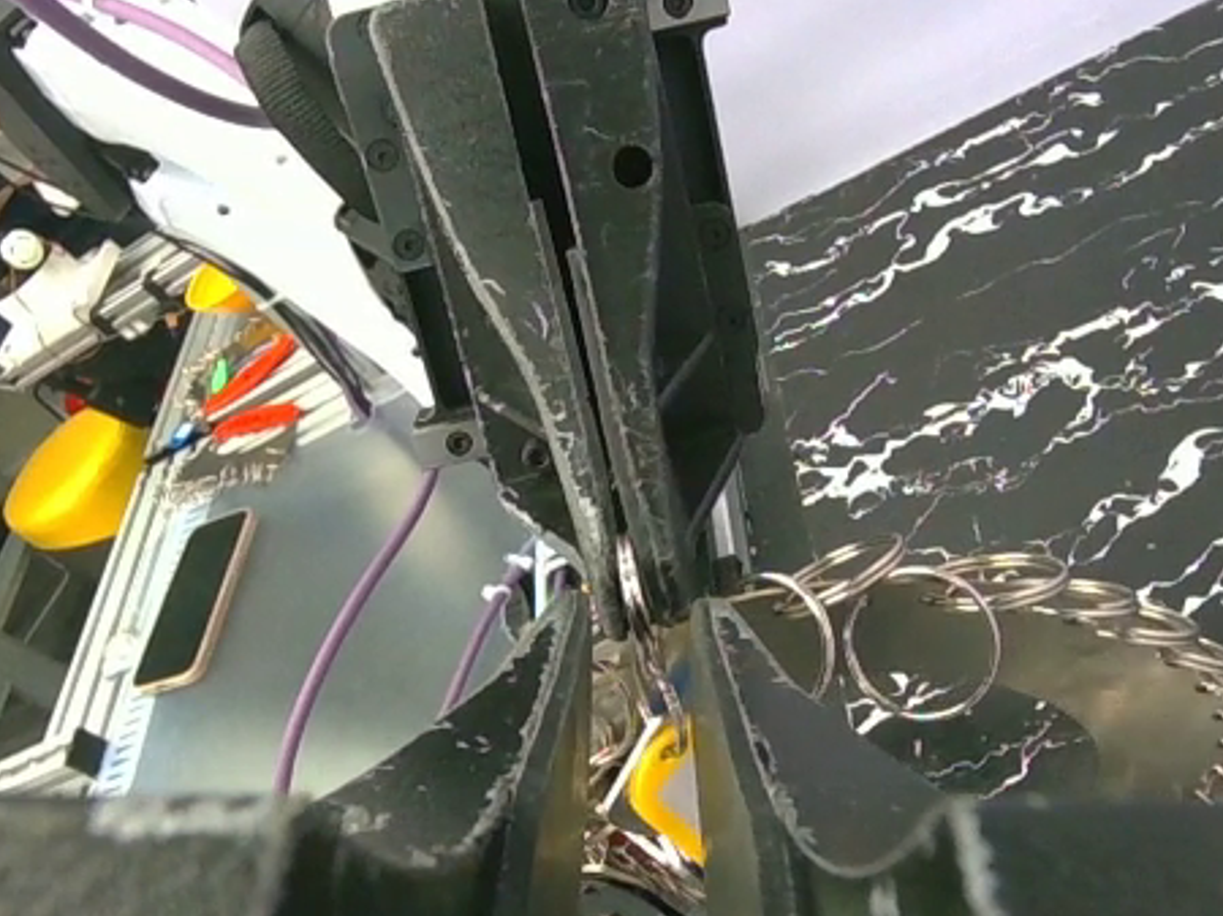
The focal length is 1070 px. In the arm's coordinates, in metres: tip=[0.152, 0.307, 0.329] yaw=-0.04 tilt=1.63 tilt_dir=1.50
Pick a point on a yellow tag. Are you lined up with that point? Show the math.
Yellow tag: at (661, 784)
Where the gripper would land, going straight down: (671, 649)
Error right in the image ≈ -0.014 m
Error up in the image ≈ -0.008 m
Image right, in the arm's axes = (cos(yaw), sin(yaw)) = (cos(-0.04), sin(-0.04)) = (0.999, -0.040)
Image up, in the arm's axes = (-sin(yaw), cos(yaw)) = (0.040, 0.999)
Move = error right · image right + error up · image up = -0.014 · (0.999, -0.040) + (-0.008) · (0.040, 0.999) = (-0.014, -0.007) m
New position = tip + move = (0.152, 0.307) + (-0.014, -0.007) = (0.138, 0.300) m
Length of the move = √((-0.014)² + (-0.007)²) = 0.016 m
Lined up (within 0.02 m)? 0.016 < 0.02, so yes
